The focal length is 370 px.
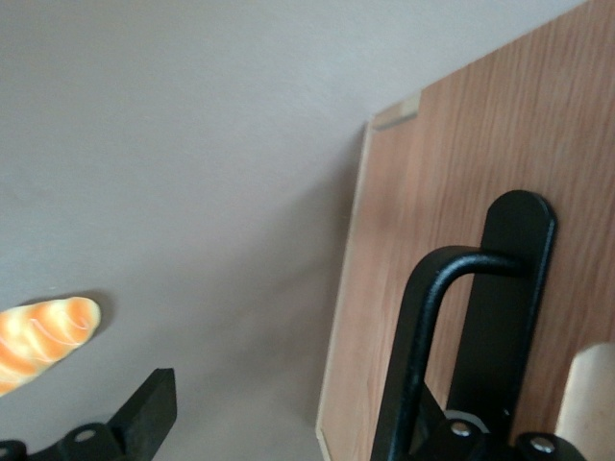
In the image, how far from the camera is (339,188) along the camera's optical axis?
367mm

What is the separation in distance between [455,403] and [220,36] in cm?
33.1

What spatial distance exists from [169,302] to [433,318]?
0.958ft

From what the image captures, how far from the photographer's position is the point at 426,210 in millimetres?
227

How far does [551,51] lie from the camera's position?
14.6 centimetres

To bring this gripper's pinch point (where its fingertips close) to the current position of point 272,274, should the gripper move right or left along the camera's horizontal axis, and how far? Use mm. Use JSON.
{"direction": "left", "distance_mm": 25}

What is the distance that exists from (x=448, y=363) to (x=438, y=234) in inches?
2.85

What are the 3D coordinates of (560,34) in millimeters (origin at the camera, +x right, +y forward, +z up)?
(96, 142, 77)

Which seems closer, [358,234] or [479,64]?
[479,64]

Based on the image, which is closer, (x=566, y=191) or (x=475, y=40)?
(x=566, y=191)

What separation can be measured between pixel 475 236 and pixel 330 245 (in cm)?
20.7

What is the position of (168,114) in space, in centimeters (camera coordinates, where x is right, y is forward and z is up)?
(-12.5, 32.8, 10.7)

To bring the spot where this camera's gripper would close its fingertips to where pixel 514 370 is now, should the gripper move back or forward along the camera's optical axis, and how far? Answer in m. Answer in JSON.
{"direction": "back", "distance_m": 0.032}

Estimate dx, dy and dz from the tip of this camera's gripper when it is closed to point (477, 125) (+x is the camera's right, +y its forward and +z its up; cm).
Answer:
(9.6, 2.4, 10.8)

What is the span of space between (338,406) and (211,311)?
148 millimetres

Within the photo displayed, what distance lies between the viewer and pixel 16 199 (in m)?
0.315

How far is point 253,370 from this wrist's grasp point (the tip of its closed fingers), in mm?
235

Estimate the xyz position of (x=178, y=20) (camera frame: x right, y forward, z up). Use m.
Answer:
(-0.114, 0.319, 0.186)

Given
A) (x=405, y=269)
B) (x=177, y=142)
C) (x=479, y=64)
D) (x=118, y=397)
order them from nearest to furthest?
1. (x=479, y=64)
2. (x=405, y=269)
3. (x=177, y=142)
4. (x=118, y=397)

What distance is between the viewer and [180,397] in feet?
1.205

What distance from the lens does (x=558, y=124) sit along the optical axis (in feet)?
0.449

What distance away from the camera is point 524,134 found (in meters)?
0.154

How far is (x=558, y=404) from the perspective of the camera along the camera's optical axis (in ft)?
0.392

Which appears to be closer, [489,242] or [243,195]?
[489,242]

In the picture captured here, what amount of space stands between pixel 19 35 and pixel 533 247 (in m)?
0.392

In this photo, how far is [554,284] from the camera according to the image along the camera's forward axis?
12.7 centimetres

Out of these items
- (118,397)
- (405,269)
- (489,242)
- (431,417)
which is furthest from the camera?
(118,397)
